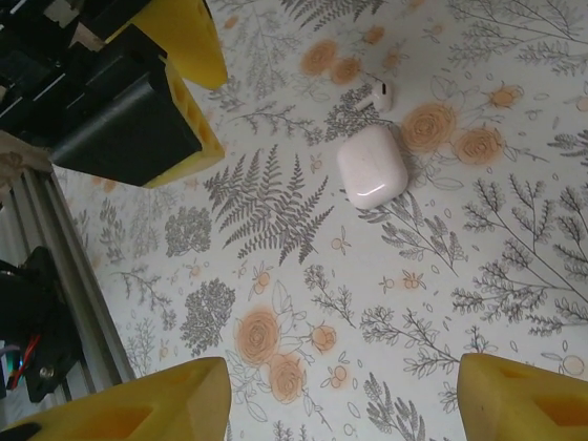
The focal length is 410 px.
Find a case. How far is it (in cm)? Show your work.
Position in the image: (373, 166)
Opposite edges: (341, 177), (402, 156)
Span in pixels = √((402 - 341)² + (177 - 156)²) = 65 px
True span ≈ 4.5 cm
Distance = focal length · true span / span in pixels = 410 · 4.5 / 65 = 28.4 cm
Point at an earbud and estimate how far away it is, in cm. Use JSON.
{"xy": [377, 95], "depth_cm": 30.8}
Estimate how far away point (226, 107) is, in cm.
42.9
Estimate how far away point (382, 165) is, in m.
0.274
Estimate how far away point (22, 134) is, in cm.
15.2
